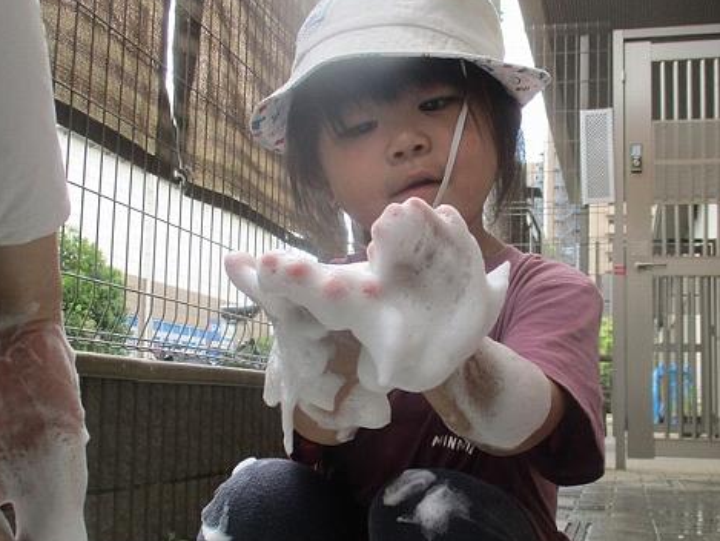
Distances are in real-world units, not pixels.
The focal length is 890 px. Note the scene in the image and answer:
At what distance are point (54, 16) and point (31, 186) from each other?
125 centimetres

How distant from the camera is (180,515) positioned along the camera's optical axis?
251 cm

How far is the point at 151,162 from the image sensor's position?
230cm

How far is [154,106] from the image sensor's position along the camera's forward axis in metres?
2.31

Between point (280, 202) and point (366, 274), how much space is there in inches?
78.2

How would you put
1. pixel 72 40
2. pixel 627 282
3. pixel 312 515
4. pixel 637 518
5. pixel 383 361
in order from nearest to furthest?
1. pixel 383 361
2. pixel 312 515
3. pixel 72 40
4. pixel 637 518
5. pixel 627 282

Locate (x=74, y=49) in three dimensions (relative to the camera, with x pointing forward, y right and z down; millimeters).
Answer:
(1993, -622, -480)

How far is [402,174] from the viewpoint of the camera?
1102 millimetres

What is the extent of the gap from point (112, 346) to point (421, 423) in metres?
1.29

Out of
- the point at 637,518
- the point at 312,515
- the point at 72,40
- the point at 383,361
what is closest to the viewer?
the point at 383,361

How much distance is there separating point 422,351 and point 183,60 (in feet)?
6.48

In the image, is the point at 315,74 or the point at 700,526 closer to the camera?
the point at 315,74

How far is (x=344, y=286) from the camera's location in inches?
25.1

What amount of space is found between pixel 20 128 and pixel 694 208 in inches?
187

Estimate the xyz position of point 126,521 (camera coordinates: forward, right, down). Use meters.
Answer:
(2.24, -0.58, 0.63)

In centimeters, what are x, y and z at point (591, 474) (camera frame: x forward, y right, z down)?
(93, 25, 21)

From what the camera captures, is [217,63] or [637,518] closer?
[217,63]

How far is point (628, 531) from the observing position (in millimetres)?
2833

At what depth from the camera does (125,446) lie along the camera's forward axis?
223 cm

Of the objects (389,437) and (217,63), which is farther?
(217,63)

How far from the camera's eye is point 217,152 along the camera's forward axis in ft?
8.46

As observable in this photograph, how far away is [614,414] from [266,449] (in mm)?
2324

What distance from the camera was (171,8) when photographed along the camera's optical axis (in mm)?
2384
